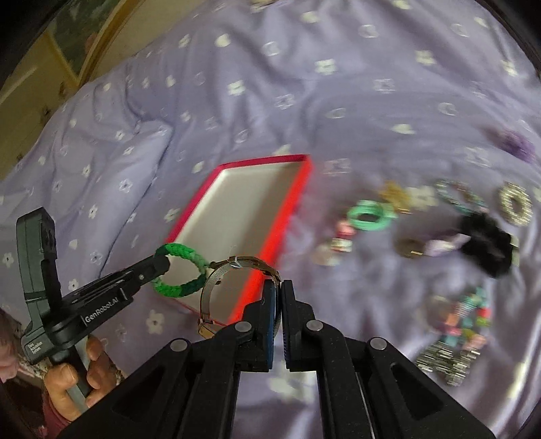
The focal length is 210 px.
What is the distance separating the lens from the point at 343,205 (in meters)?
0.27

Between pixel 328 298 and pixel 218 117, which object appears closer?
pixel 328 298

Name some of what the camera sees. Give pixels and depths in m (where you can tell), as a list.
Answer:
- green ring bangle [370, 214]
- bead bracelet [466, 320]
- box [287, 202]: 0.281 m
- metal-band watch [233, 266]
- black scrunchie [487, 243]
- silver bracelet [515, 202]

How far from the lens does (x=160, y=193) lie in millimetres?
542

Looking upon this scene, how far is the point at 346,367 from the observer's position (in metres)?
0.05

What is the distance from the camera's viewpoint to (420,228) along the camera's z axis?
0.638ft

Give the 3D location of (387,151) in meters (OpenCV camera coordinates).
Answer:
(0.176, -0.125, 0.274)

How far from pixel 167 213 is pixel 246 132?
0.28m

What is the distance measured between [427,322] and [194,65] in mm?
726

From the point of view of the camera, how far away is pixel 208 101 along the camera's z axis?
0.50 m

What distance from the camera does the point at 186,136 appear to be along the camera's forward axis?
0.59 meters

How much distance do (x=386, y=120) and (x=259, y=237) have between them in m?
0.31

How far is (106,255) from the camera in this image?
0.47 meters

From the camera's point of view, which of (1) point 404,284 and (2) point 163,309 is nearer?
(1) point 404,284

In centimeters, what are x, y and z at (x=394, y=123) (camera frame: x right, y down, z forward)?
(21.4, -19.4, 29.2)

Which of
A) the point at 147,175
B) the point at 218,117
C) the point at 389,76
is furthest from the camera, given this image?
the point at 147,175

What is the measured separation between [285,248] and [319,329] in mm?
192

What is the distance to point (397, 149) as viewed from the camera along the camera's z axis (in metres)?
0.27
